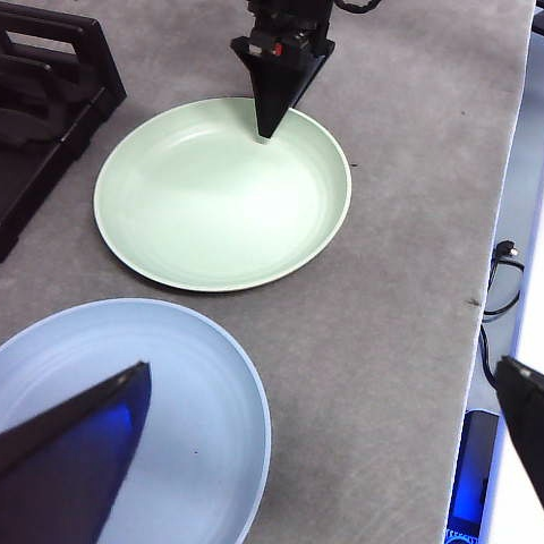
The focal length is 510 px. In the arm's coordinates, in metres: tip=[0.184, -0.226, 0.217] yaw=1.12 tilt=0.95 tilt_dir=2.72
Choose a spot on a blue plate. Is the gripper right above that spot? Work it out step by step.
Blue plate: pixel (198, 391)
Going straight down, the gripper lands at: (338, 516)
Offset right in the image: about -0.089 m
Offset up in the image: about 0.072 m
Image right, in the arm's axes = (cos(yaw), sin(yaw)) = (cos(1.12), sin(1.12)) = (0.436, 0.900)
Image up, in the arm's axes = (-sin(yaw), cos(yaw)) = (-0.900, 0.436)
Move = offset right * image right + offset up * image up = -0.089 * (0.436, 0.900) + 0.072 * (-0.900, 0.436) = (-0.104, -0.049) m
Target = tip + move = (0.184, -0.226) + (-0.104, -0.049) = (0.080, -0.275) m
Distance to move = sqrt((-0.104)^2 + (-0.049)^2) = 0.115 m
Lined up (within 0.02 m)? 0.115 >= 0.02, so no
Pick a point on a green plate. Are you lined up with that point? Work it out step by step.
Green plate: pixel (203, 205)
Going straight down, the gripper lands at: (338, 516)
Offset right in the image: about -0.107 m
Offset up in the image: about 0.230 m
Image right, in the arm's axes = (cos(yaw), sin(yaw)) = (cos(1.12), sin(1.12)) = (0.436, 0.900)
Image up, in the arm's axes = (-sin(yaw), cos(yaw)) = (-0.900, 0.436)
Move = offset right * image right + offset up * image up = -0.107 * (0.436, 0.900) + 0.230 * (-0.900, 0.436) = (-0.254, 0.004) m
Target = tip + move = (0.184, -0.226) + (-0.254, 0.004) = (-0.070, -0.222) m
Distance to move = sqrt((-0.254)^2 + 0.004^2) = 0.254 m
Lined up (within 0.02 m)? 0.254 >= 0.02, so no
